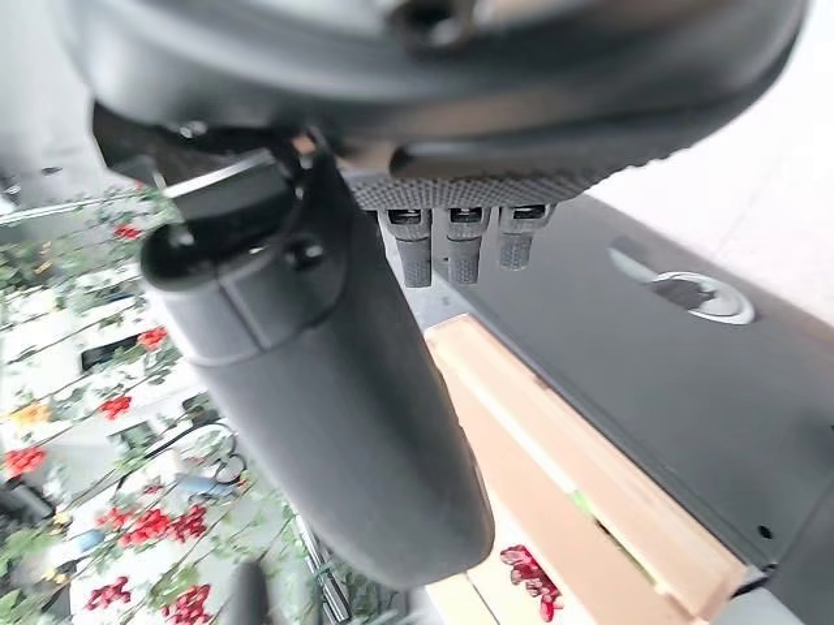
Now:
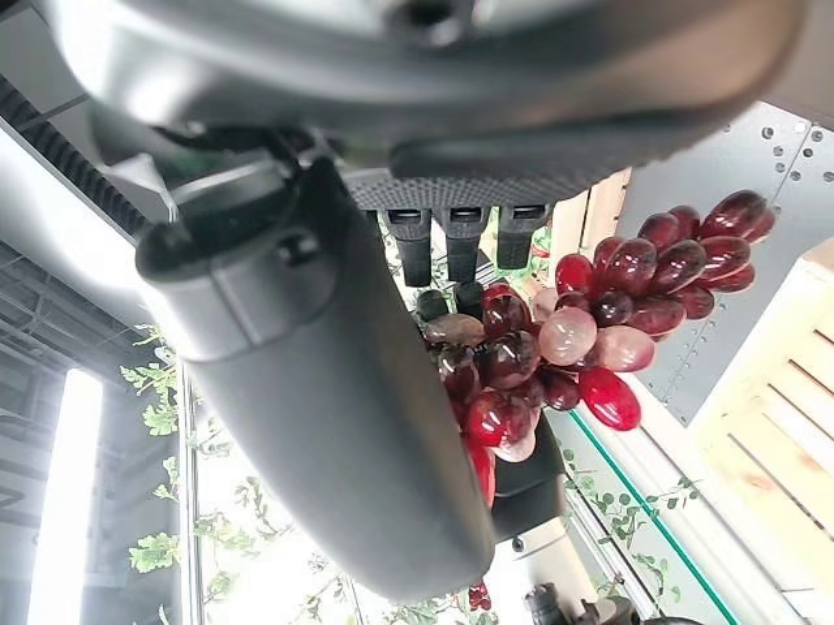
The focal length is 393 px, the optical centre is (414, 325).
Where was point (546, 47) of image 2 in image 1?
on the gripper
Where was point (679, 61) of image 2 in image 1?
on the gripper
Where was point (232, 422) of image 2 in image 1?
on the gripper
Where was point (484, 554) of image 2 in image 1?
on the gripper
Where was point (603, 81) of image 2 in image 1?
on the gripper
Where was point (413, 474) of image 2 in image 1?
on the gripper
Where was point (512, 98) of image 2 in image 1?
on the gripper
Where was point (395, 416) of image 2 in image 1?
on the gripper
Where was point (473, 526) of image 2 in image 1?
on the gripper
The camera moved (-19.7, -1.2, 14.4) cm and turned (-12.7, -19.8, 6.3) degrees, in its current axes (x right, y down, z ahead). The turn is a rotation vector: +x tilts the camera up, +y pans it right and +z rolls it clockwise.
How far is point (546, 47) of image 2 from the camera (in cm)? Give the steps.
Same point in image 1: it moves with the camera, so can't triangulate
Estimated depth: about 4.1 cm
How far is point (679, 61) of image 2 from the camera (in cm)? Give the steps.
Same point in image 1: it moves with the camera, so can't triangulate
Estimated depth: about 4.3 cm
